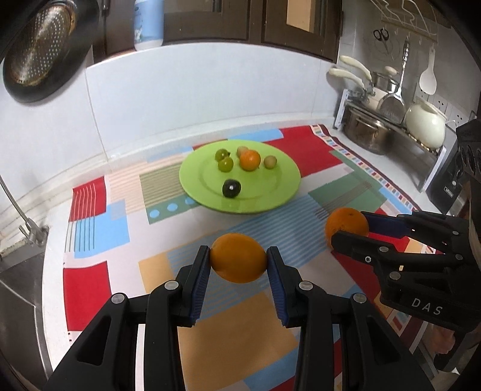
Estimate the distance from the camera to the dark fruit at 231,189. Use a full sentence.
In camera coordinates, the dark fruit at 231,189 has a depth of 27.9 centimeters.
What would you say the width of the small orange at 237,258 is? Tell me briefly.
Width-wise, the small orange at 237,258 comes in at 3.5 centimeters.
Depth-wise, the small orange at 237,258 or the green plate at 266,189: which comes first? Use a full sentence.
Between the small orange at 237,258 and the green plate at 266,189, the lens is nearest to the small orange.
